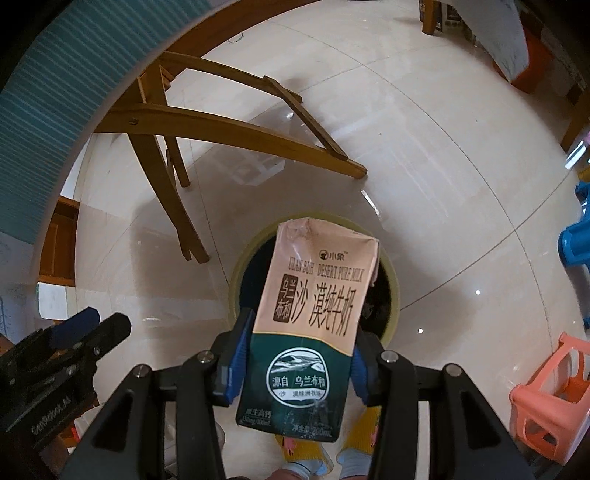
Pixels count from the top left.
Q: What is the distance between the camera and the round yellow-rimmed trash bin near (394, 295)?
A: ~24.8 cm
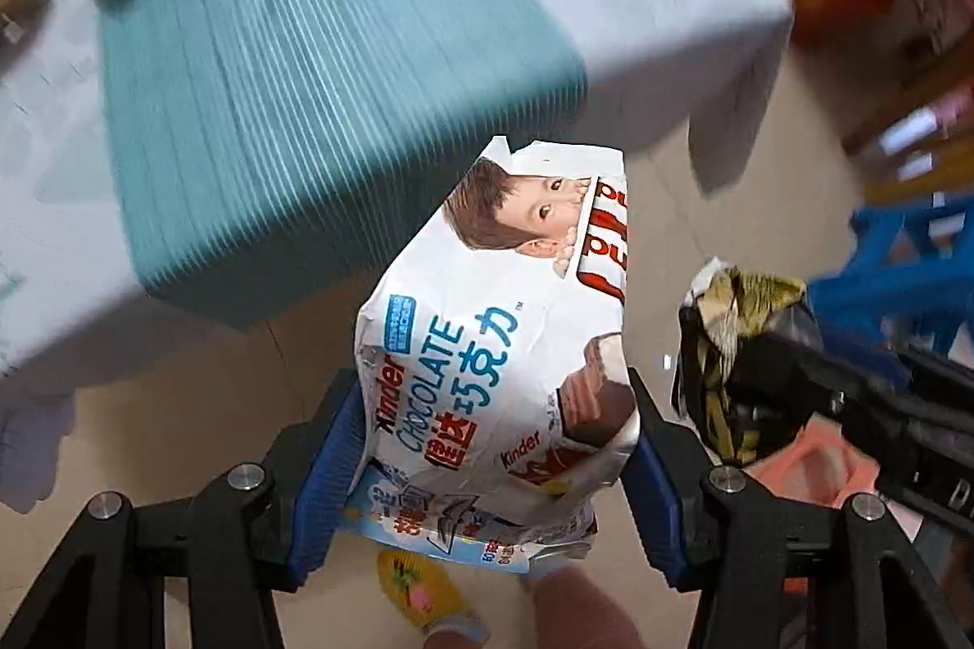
Q: What is the distance between the camera and the Kinder bag near (507, 339)?
A: ~9.4 cm
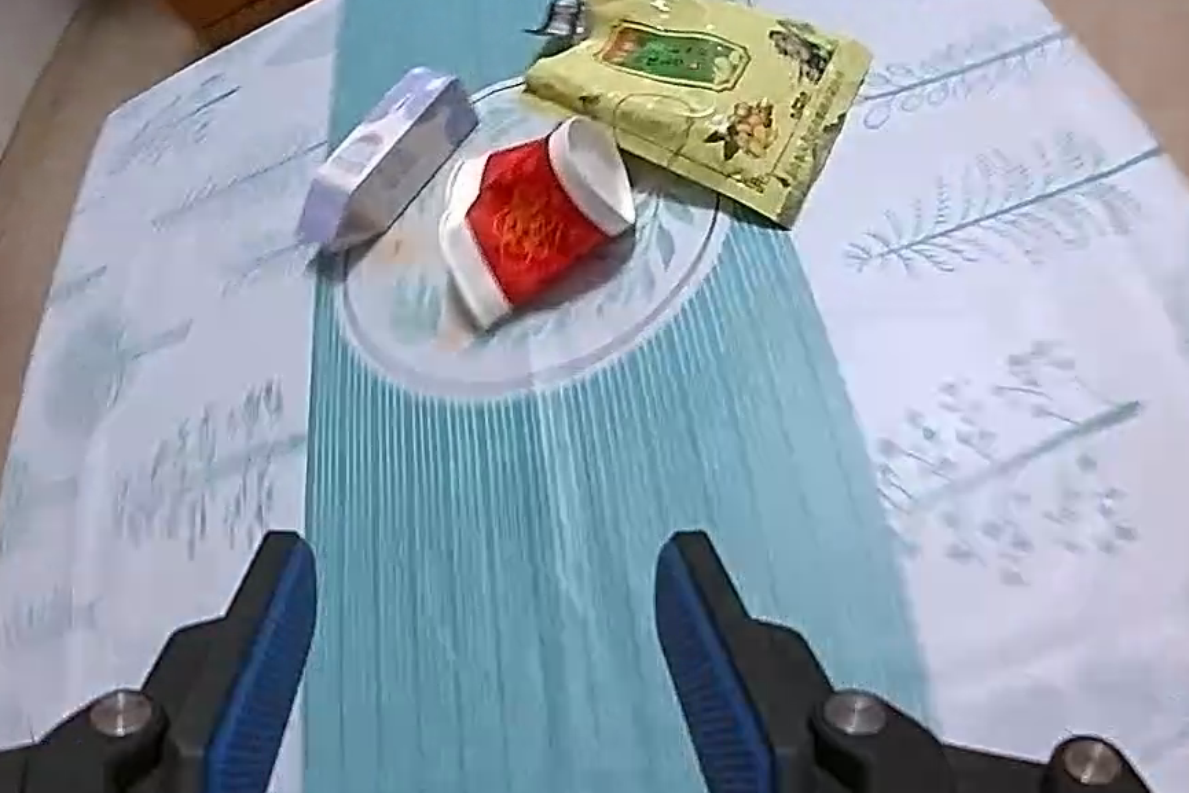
Q: What is the distance between the camera and the green packet near (703, 87)?
A: ~35.3 cm
